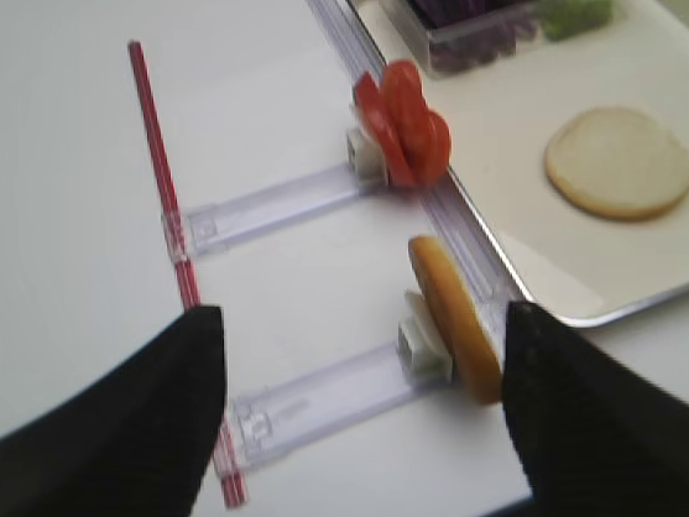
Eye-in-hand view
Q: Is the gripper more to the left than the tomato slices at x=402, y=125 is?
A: yep
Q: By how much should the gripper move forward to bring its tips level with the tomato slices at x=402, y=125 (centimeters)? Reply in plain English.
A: Around 28.2 cm forward.
